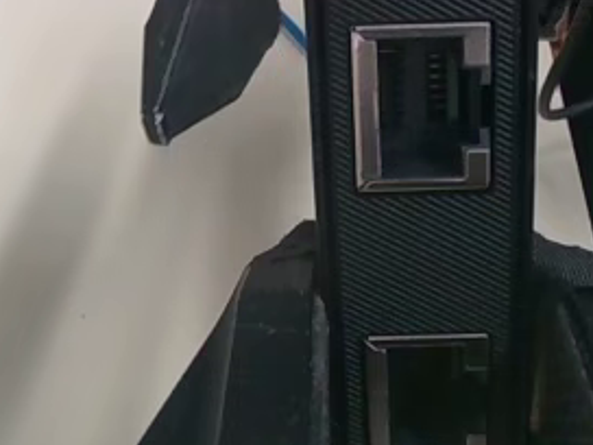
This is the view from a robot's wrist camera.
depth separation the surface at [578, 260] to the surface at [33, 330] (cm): 17.2
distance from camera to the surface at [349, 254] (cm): 8.2
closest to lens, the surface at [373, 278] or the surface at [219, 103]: surface at [373, 278]
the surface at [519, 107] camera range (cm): 7.9
